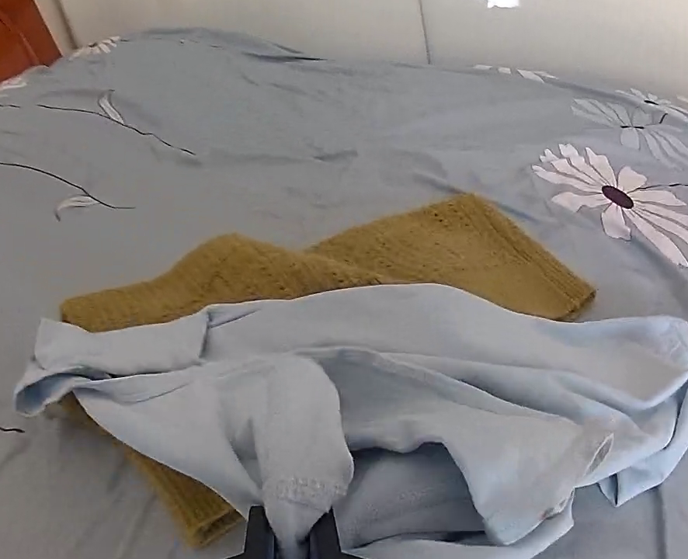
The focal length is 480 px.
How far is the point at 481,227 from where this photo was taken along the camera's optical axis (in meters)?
0.414

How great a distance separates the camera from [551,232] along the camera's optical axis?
1.398 ft

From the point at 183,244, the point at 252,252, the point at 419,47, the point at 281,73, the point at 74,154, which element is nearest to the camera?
the point at 252,252

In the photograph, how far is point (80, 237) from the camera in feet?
1.837

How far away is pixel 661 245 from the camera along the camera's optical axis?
15.48 inches

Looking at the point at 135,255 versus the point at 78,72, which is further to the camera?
the point at 78,72

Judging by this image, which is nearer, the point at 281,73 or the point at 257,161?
the point at 257,161

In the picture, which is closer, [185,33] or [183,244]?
[183,244]

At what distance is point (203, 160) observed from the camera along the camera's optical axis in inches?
27.49

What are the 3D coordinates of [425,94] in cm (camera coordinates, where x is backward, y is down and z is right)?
(-77.4, -32.3, 14.4)

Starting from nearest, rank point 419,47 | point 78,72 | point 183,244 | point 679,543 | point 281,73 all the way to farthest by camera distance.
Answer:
point 679,543 < point 183,244 < point 78,72 < point 281,73 < point 419,47

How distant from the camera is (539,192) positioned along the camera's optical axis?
489 mm

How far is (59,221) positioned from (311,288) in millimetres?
462

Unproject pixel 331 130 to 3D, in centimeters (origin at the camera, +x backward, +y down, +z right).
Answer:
(-71.0, -23.1, -1.4)

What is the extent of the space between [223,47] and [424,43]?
51.4cm

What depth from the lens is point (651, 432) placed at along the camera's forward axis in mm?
197

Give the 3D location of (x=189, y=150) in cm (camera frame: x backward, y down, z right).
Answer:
(-72.7, -21.8, -23.7)

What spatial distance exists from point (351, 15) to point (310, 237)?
3.113 feet

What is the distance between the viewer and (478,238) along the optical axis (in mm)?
402

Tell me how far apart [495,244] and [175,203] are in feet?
1.345

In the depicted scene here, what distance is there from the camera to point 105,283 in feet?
1.553

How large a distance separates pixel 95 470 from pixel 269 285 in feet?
0.568

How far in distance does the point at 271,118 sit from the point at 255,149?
0.125 meters
